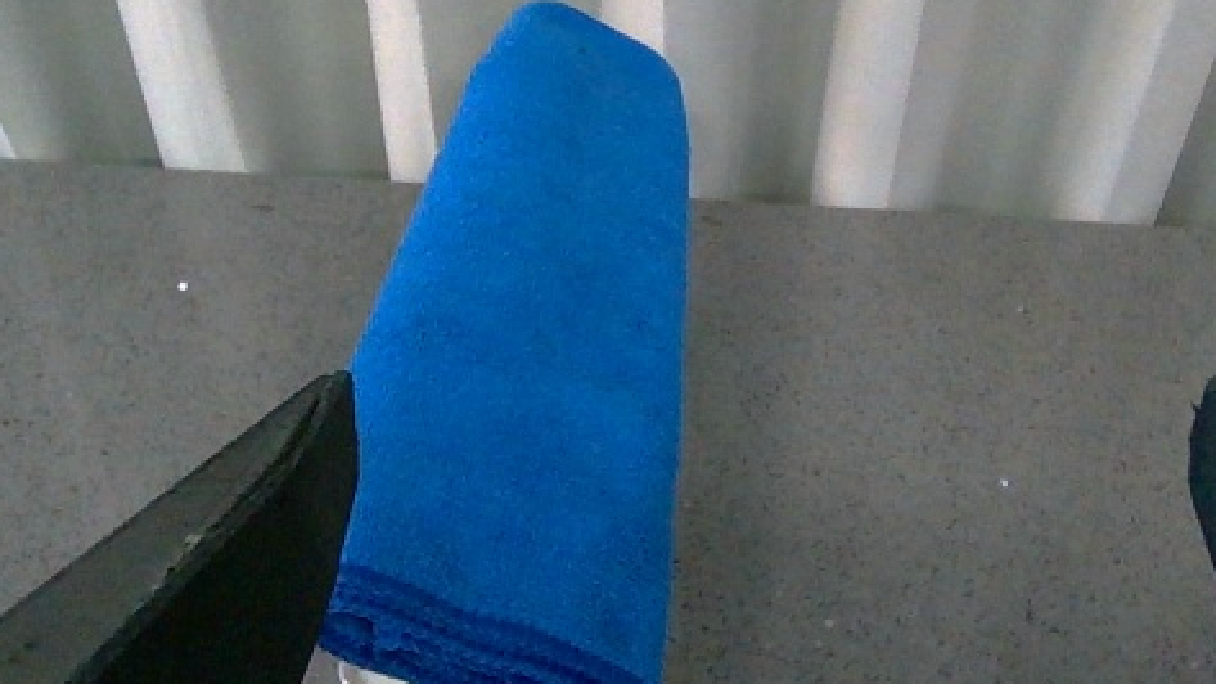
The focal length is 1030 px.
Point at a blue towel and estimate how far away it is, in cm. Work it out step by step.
Position in the image: (518, 361)
Endpoints: (354, 359), (678, 393)
Size in pixels = sqrt((678 - 354)^2 + (393 - 359)^2) = 326 px
Physical size ≈ 11.0 cm
Depth = focal length * physical size / size in pixels = 1030 * 11.0 / 326 = 34.8 cm
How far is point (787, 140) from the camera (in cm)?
70.1
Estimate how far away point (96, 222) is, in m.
0.633
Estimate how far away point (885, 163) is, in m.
0.660
